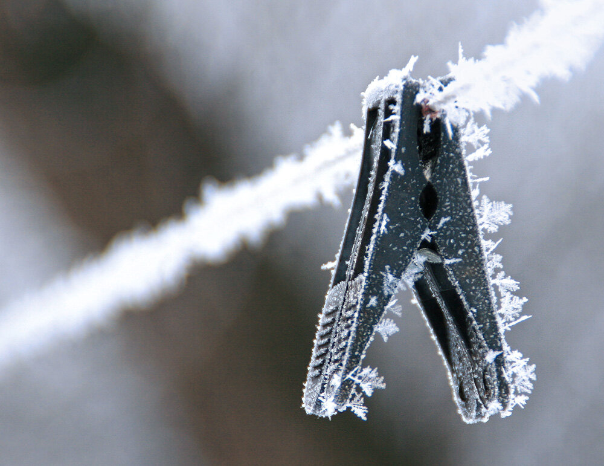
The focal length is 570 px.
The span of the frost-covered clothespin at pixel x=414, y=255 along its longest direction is seven centimetres.
